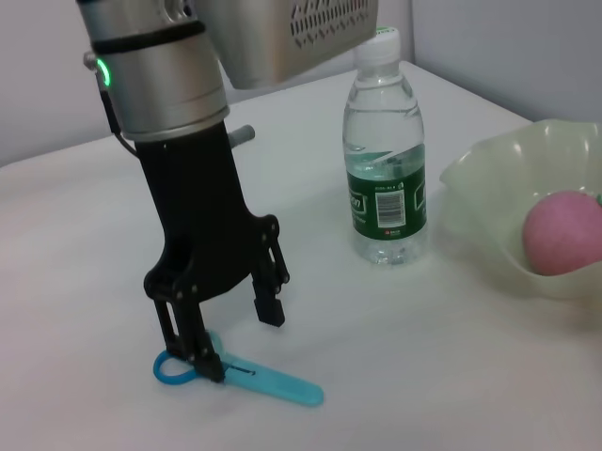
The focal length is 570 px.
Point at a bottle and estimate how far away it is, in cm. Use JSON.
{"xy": [383, 129], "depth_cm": 40.0}
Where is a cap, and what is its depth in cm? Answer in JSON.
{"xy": [381, 51], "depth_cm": 37.5}
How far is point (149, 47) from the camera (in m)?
0.270
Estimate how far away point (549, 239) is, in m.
0.390
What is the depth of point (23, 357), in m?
0.433
